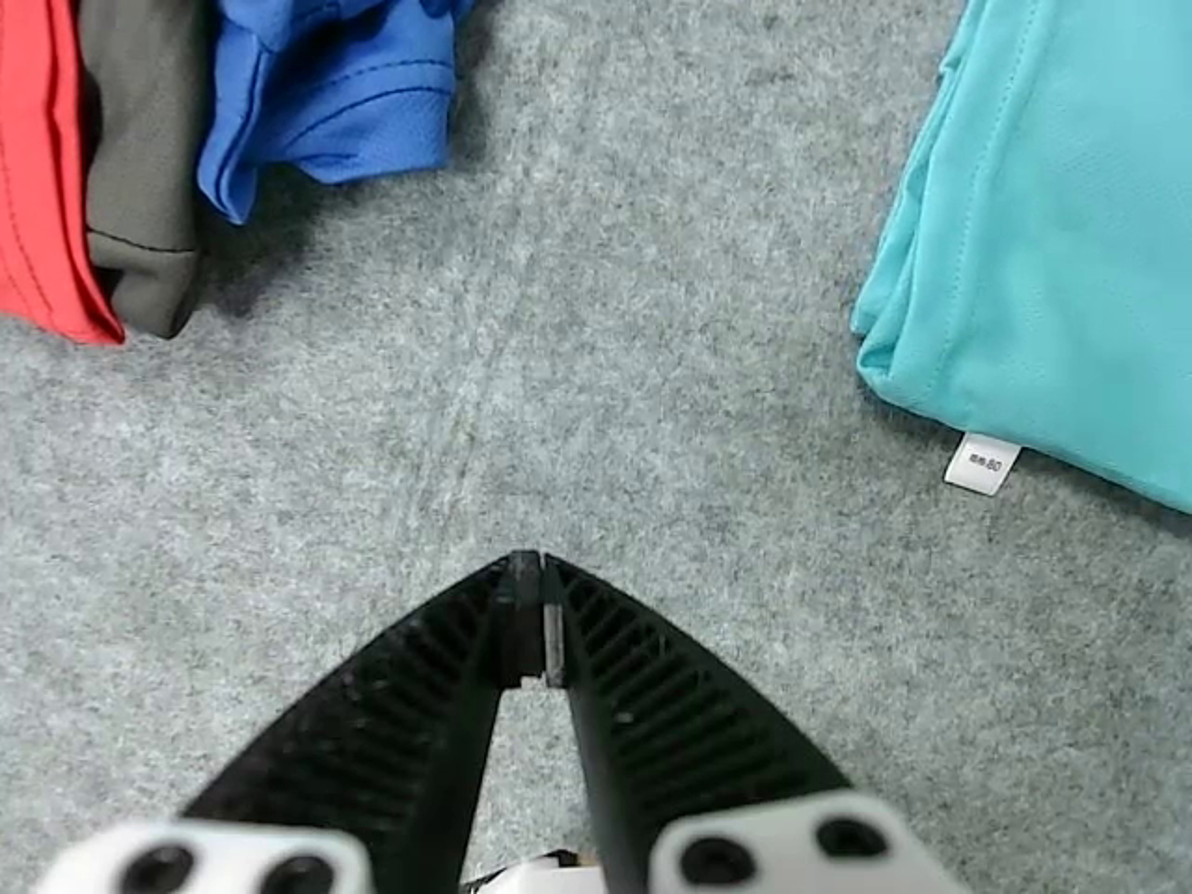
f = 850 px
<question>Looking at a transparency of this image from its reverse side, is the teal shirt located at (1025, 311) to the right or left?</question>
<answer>Left</answer>
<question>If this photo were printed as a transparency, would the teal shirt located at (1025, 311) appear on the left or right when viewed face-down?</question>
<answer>Left</answer>
